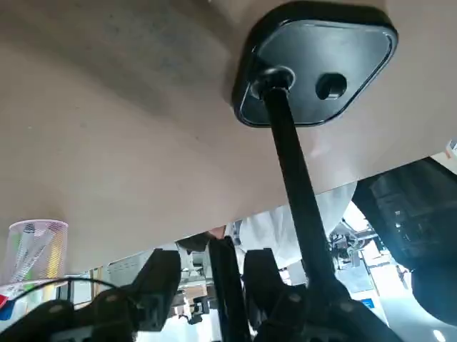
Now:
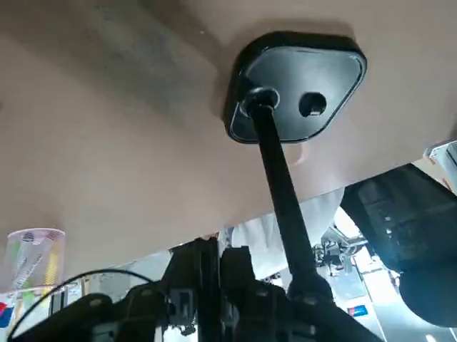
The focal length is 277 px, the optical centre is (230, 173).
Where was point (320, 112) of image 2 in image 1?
[340, 95]
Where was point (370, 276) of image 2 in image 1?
[377, 270]
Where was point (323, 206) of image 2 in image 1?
[335, 199]
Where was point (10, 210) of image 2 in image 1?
[9, 201]
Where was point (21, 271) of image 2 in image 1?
[21, 264]
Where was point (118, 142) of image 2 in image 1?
[119, 130]
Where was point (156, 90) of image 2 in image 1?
[157, 71]
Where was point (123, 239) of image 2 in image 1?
[127, 232]
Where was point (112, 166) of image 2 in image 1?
[113, 155]
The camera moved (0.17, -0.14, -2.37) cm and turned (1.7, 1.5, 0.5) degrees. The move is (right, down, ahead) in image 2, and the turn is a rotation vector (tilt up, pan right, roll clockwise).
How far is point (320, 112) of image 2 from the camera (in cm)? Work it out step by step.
Match in image 1: (340, 95)
Lens distortion: small
Without the rotation = (340, 95) rotated by (-1.7, -1.5, -0.5) degrees = (330, 104)
Shift in x = 330 - 320 = 10 px
Pixels from centre = 330 - 230 = 100 px
Depth = (focal length * move right - pixels from centre * move ahead) / shift = (277 * 0.17 - 100 * (-2.37)) / 10 = (47.09 - (-237)) / 10 = 284.09 / 10 = 28.4 cm
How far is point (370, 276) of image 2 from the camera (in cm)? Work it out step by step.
Match in image 1: (377, 270)
Lens distortion: small
Without the rotation = (377, 270) rotated by (-1.7, -1.5, -0.5) degrees = (370, 277)
Shift in y = 277 - 276 = 1 px, too small to triangulate
Estimated depth ~ 496.4 cm
